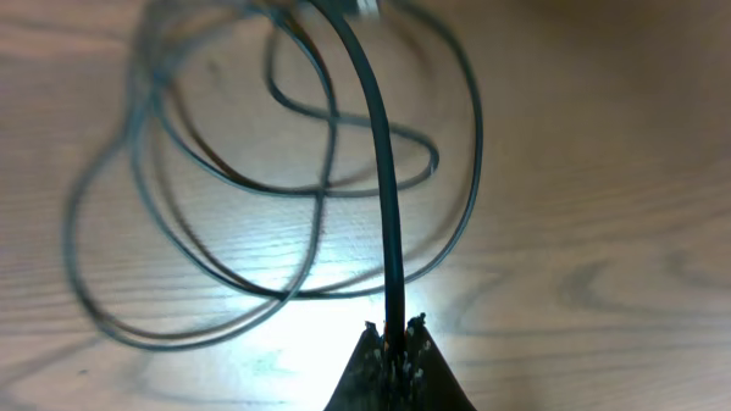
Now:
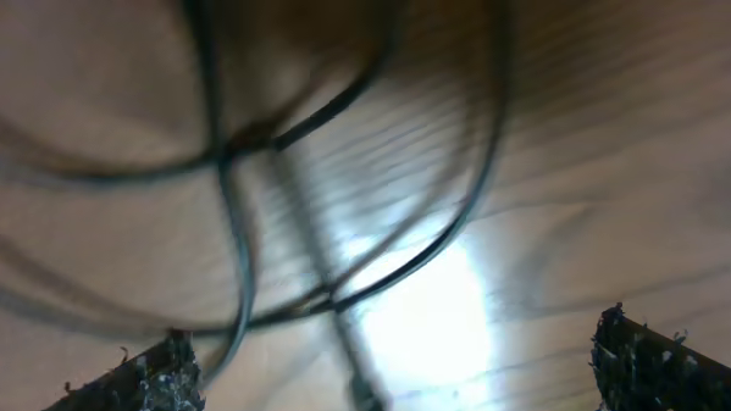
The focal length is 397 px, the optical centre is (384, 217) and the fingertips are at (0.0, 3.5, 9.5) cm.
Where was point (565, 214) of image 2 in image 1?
[488, 277]
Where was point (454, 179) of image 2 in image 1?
[435, 241]
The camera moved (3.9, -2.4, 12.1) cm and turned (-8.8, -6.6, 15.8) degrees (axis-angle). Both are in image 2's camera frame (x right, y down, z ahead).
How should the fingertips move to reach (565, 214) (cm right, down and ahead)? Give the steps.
In image 1: (488, 277)
Lens distortion: small, but there's too little parallax to triangulate reliably
Depth by eye ≈ 15.5 cm
Right of the camera = (x − centre x) × depth / focal length = (565 − 384) × 15.5 / 397 = 7.1 cm
Down from the camera = (y − centre y) × depth / focal length = (214 − 217) × 15.5 / 397 = -0.1 cm
Offset = (right, down, depth) − fingertips = (7.1, -0.1, 15.5) − (0.0, 3.5, 9.5) = (7.1, -3.6, 6.0) cm
Between the fingers? no
